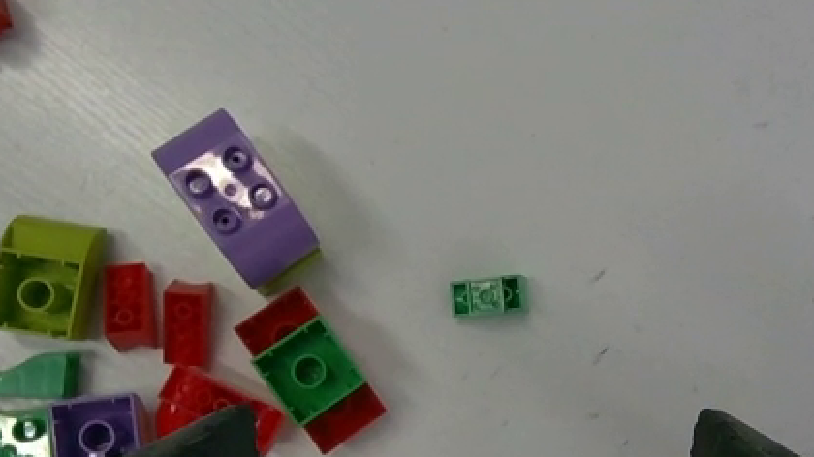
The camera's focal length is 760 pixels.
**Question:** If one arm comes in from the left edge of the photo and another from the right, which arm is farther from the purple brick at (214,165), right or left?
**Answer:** Right

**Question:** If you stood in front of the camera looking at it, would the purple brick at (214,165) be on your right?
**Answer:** Yes

